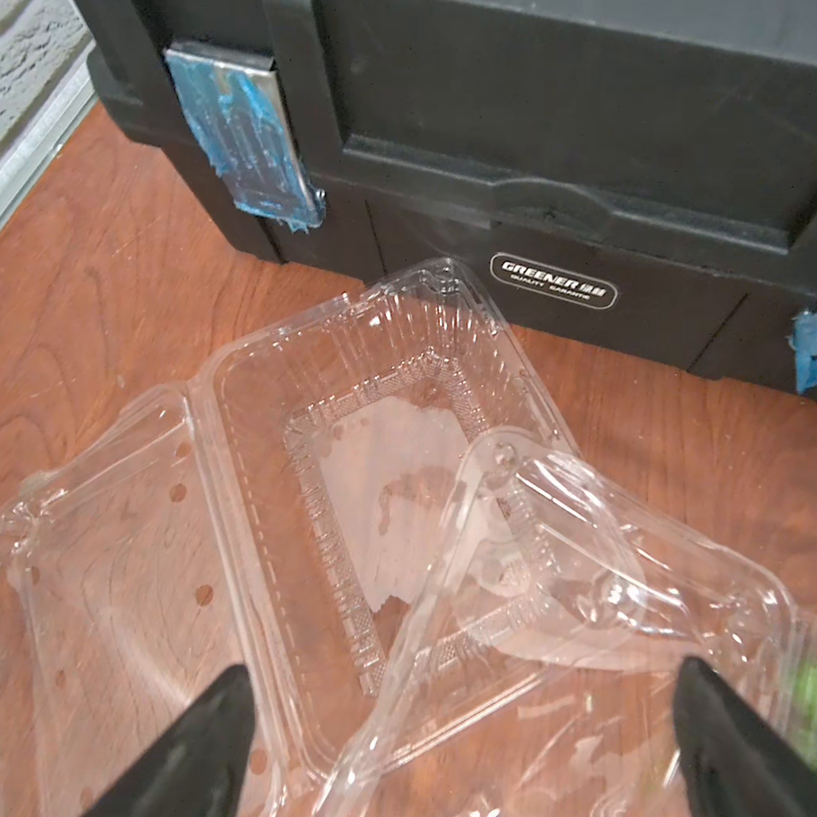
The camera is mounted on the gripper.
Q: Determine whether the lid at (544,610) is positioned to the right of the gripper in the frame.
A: Yes.
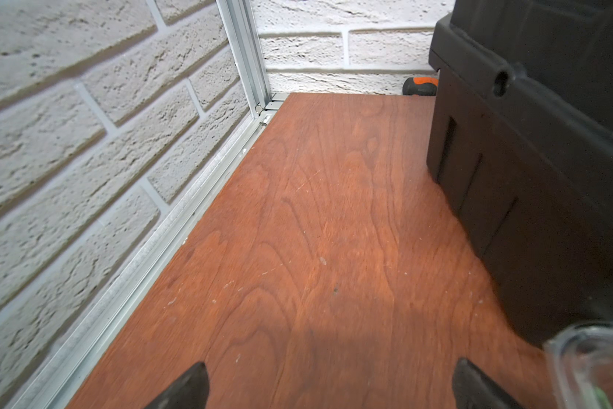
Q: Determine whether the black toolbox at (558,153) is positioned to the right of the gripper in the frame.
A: Yes.
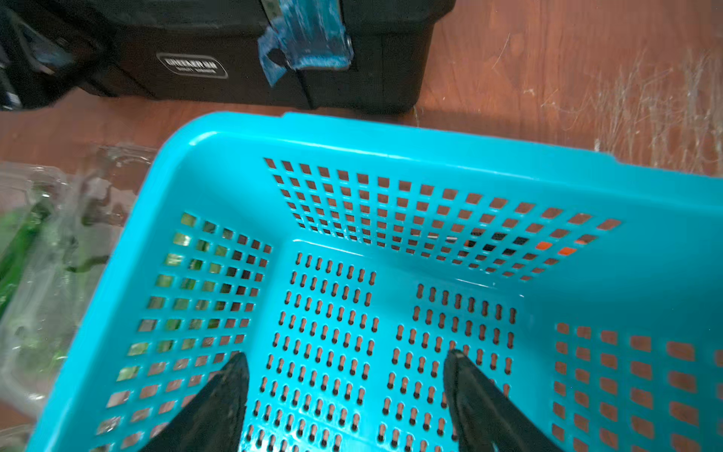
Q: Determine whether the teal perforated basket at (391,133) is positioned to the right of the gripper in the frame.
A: Yes.
